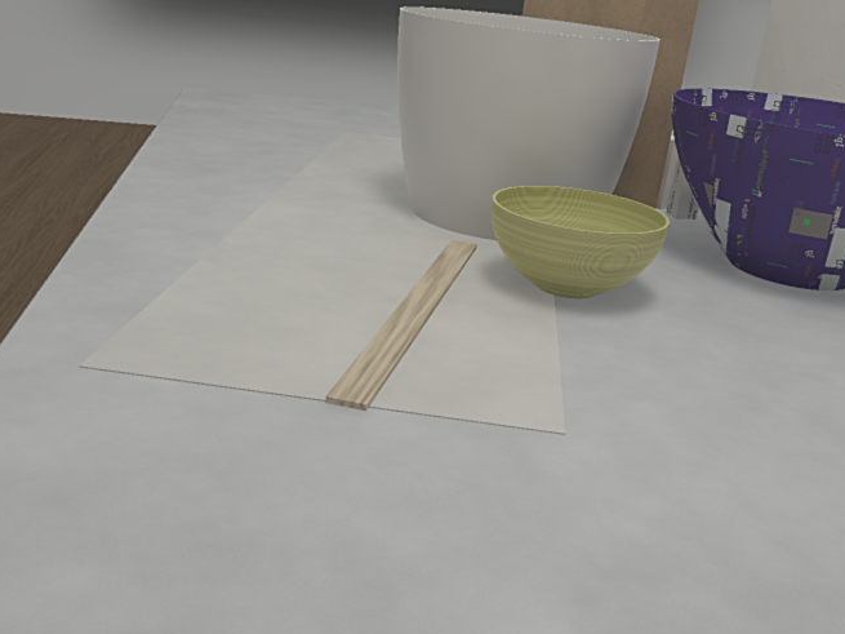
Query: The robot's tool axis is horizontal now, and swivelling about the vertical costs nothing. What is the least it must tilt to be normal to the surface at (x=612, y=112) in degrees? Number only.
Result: 6
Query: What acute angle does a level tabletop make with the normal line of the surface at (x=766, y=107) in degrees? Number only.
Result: 9
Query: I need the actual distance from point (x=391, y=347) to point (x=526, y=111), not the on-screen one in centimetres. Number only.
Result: 25.4
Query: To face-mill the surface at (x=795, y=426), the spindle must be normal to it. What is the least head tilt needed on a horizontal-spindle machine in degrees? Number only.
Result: 90
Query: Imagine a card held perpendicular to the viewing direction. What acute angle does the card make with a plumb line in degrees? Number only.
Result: 21
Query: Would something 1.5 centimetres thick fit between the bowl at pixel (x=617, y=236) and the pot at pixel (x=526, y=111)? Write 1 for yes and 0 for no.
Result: 1
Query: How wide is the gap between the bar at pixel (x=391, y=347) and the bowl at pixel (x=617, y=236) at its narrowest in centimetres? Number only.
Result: 3.2
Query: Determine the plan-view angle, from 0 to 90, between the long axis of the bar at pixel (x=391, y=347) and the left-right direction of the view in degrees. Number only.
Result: 77
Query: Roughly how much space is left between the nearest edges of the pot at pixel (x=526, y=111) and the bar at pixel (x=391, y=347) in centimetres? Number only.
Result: 2.7
